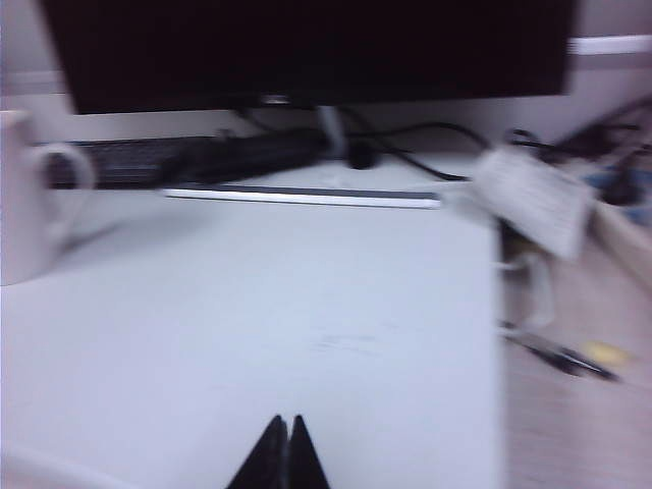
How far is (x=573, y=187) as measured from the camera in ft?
1.48

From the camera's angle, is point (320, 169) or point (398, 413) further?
point (320, 169)

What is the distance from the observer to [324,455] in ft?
0.69

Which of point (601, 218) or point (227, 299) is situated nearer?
point (227, 299)

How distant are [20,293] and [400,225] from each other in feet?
1.01

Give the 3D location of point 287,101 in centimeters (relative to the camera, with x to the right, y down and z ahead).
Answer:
(-4.6, -14.8, 48.6)

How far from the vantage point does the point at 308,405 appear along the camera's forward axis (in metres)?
0.24

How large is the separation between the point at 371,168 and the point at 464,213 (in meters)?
0.15

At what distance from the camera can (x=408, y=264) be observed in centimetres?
34.2

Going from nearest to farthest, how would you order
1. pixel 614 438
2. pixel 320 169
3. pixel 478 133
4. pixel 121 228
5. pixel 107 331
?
pixel 614 438
pixel 107 331
pixel 121 228
pixel 320 169
pixel 478 133

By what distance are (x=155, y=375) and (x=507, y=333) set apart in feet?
0.78

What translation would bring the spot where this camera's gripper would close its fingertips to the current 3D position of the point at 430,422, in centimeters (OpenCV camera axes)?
(5.6, 4.8, 12.4)

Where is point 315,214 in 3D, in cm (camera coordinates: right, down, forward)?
(-1.6, -2.7, 43.7)

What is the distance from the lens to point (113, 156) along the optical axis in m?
0.60

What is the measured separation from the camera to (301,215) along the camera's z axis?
438 millimetres

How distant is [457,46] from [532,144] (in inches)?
7.79

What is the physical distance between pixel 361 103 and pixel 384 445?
340 mm

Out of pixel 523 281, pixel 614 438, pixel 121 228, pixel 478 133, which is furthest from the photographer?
pixel 478 133

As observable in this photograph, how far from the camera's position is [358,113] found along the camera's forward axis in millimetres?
577

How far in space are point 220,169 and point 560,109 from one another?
0.41m

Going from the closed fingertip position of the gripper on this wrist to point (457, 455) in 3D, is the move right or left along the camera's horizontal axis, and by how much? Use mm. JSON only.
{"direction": "right", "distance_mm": 64}

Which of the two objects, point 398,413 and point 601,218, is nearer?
point 398,413

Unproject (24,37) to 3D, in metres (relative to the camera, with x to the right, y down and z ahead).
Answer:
(-0.532, -0.357, 0.801)

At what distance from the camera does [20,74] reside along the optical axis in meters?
0.81

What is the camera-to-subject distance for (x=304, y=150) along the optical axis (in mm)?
537

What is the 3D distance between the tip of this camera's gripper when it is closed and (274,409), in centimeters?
15.0

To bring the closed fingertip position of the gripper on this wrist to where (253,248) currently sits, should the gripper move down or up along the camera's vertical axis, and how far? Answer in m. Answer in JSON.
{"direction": "up", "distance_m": 0.033}
